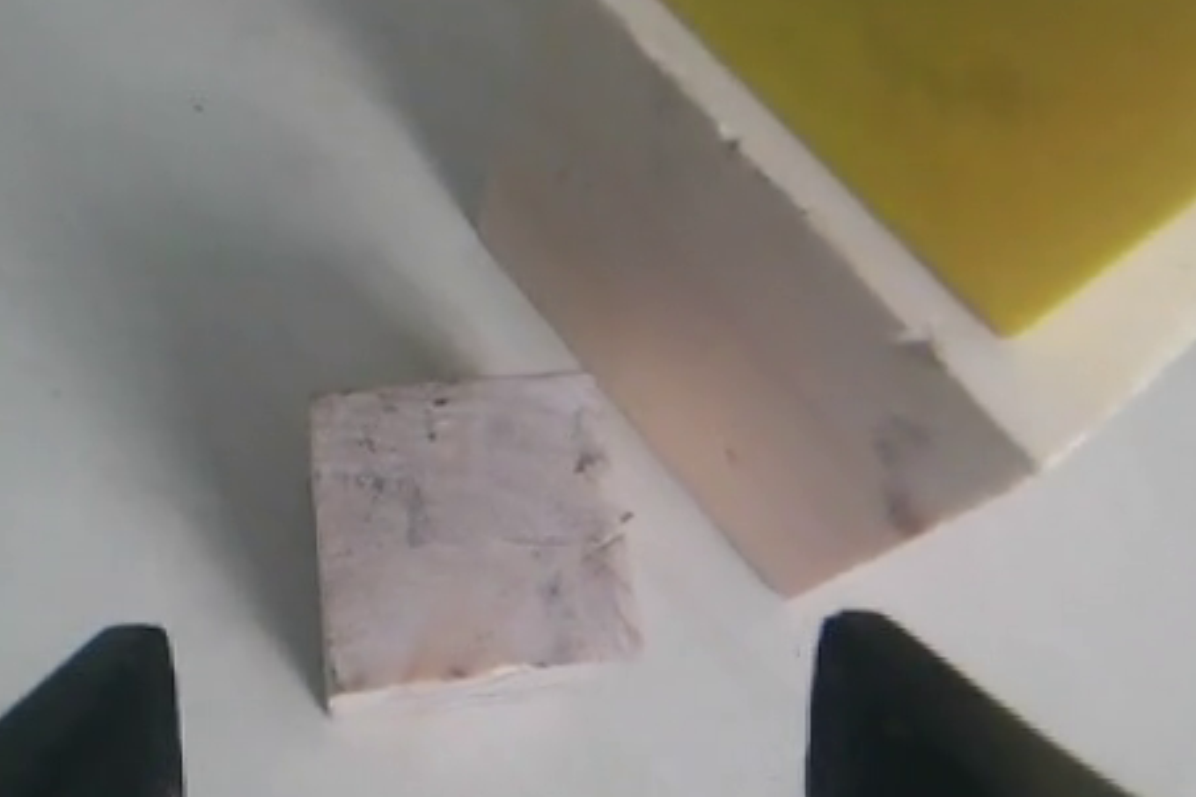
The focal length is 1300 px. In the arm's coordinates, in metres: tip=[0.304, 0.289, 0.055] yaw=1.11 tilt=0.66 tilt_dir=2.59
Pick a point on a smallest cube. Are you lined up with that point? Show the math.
Smallest cube: pixel (473, 563)
Where the gripper would land if lowered straight down: (438, 731)
Error right in the image ≈ 0.001 m
Error up in the image ≈ 0.020 m
Image right, in the arm's axes = (cos(yaw), sin(yaw)) = (cos(1.11), sin(1.11)) = (0.445, 0.896)
Image up, in the arm's axes = (-sin(yaw), cos(yaw)) = (-0.896, 0.445)
Move = error right × image right + error up × image up = 0.001 × (0.445, 0.896) + 0.020 × (-0.896, 0.445) = (-0.017, 0.010) m
New position = tip + move = (0.304, 0.289) + (-0.017, 0.010) = (0.287, 0.299) m
Length of the move = √((-0.017)² + 0.010²) = 0.01972 m
Lined up (within 0.02 m)? 0.01972 < 0.02, so yes
